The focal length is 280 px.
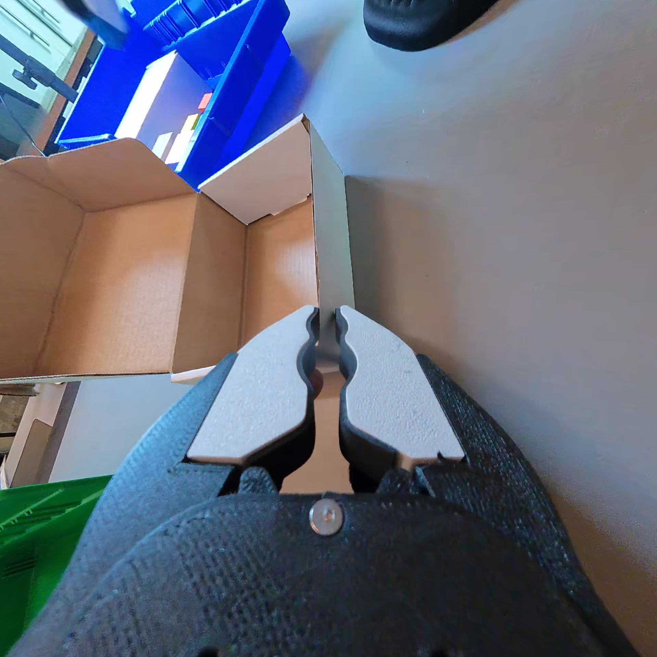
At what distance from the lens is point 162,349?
17.4 cm

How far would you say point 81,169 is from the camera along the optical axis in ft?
0.626

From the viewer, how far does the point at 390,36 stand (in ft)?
0.711

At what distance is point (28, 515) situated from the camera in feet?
0.599

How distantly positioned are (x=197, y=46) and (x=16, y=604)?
26.76 inches

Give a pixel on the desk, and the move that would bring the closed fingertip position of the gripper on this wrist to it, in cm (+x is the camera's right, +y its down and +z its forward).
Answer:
[498,213], offset (9.1, -5.3, 0.3)

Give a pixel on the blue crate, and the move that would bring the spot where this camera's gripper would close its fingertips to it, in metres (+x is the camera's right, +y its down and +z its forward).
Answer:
(245, 117), offset (-0.086, -0.211, 0.143)

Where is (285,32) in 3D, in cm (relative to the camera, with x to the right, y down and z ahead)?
(-5.1, -35.4, 33.0)

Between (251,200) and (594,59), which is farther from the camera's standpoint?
(251,200)

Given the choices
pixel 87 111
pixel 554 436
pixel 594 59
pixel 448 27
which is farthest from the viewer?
pixel 87 111

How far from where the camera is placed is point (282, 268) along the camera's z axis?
0.687ft

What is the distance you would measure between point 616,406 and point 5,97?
2.959 metres

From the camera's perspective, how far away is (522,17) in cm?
17.0

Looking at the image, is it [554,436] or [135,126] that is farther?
[135,126]

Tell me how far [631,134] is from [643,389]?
115 millimetres

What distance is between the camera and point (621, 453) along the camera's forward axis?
10.2 cm

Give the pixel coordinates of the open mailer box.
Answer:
(117, 284)

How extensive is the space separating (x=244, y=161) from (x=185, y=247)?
0.071m

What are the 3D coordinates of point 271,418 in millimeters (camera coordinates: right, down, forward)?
(-15, 24, 73)

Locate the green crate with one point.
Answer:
[32, 526]

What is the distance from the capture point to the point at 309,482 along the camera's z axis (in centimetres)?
16.4
